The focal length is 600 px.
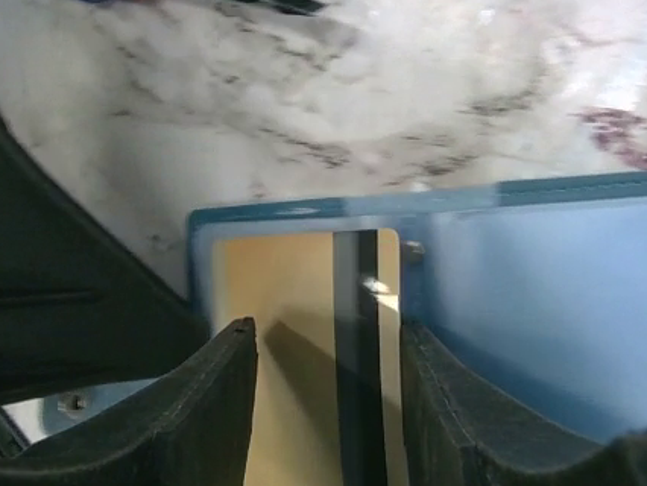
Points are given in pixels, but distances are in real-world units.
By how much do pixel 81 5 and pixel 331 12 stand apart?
0.112 meters

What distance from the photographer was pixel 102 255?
0.148 metres

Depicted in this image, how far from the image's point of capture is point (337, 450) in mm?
145

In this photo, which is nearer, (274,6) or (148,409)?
(148,409)

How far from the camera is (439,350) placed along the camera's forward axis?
119 mm

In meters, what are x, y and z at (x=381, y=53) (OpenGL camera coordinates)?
(0.015, 0.050, -0.157)

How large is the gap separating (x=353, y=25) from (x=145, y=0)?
0.279 feet

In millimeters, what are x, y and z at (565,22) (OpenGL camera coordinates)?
(54, 49, -131)

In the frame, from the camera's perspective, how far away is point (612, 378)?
0.120m

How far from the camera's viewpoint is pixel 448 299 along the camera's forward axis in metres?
0.140

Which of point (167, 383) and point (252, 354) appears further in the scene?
point (252, 354)

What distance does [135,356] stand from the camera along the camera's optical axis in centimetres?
15.3

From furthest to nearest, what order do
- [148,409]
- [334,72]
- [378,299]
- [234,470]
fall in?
[334,72] → [378,299] → [234,470] → [148,409]

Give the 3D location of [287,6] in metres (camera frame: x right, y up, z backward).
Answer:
(-0.010, 0.067, -0.170)

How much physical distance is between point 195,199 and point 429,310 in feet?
0.296

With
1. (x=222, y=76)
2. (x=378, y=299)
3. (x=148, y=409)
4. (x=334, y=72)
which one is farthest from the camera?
(x=222, y=76)

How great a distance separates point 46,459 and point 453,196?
10.8cm

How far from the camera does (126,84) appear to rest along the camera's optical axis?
212mm

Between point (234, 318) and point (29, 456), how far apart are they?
94 millimetres

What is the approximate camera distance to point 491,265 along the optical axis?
136mm

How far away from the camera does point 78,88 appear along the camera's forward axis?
227 millimetres

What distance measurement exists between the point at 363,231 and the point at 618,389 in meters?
0.065

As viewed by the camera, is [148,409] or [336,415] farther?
[336,415]
